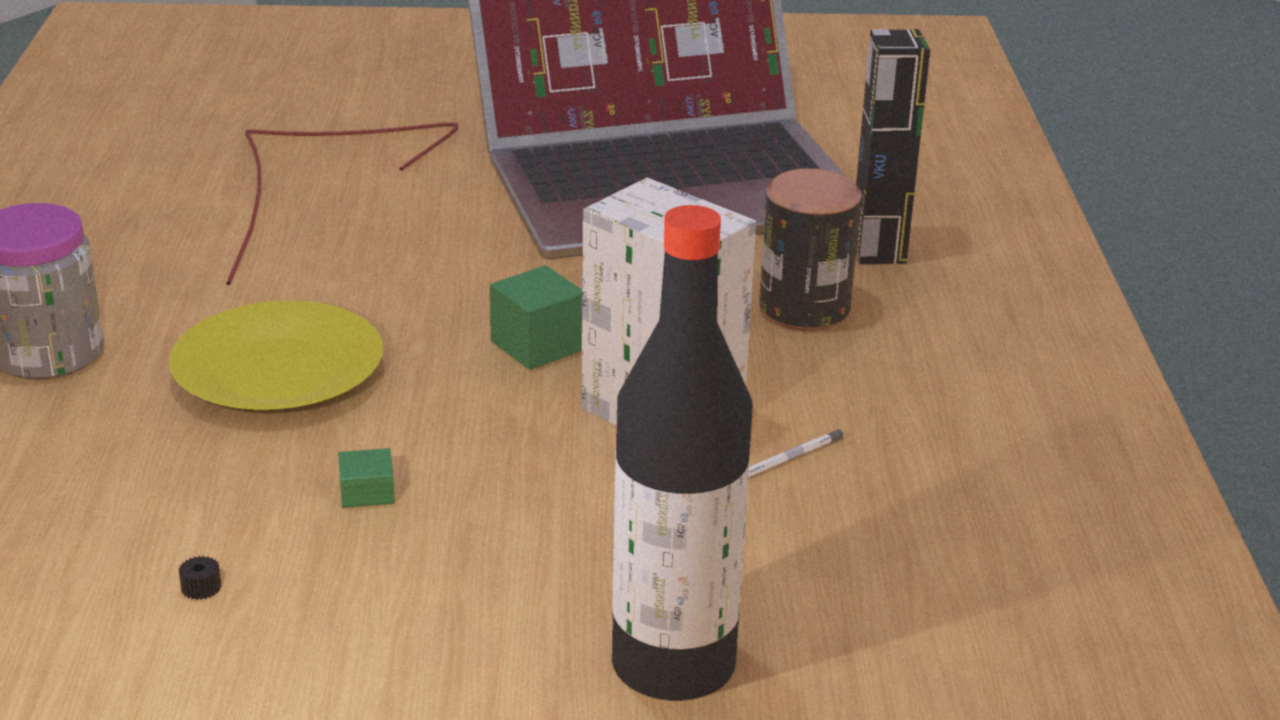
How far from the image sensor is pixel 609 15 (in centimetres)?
175.7

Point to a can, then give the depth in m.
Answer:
(809, 248), 1.437 m

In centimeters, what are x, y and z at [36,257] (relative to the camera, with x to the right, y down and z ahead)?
(-43.2, -7.3, 133.7)

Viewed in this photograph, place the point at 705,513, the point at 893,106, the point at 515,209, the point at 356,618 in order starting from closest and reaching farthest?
the point at 705,513
the point at 356,618
the point at 893,106
the point at 515,209

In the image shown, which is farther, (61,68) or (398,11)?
(398,11)

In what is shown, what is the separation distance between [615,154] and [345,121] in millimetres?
276

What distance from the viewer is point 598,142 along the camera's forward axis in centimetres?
174.1

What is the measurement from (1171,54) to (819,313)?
2.802 metres

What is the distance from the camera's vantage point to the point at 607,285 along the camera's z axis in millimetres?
1302

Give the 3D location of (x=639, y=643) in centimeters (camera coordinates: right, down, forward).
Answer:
(0.0, 16.6, 109.1)

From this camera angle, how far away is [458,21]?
6.661 feet

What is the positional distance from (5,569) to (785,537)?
506 millimetres

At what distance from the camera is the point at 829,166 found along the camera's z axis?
5.614 ft

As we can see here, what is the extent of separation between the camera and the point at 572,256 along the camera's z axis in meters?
1.575

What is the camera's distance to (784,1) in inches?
166.49

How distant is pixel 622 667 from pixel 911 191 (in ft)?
1.923

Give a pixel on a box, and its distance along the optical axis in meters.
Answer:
(890, 143), 1.518 meters

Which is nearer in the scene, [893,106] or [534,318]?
[534,318]

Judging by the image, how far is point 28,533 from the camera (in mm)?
1229
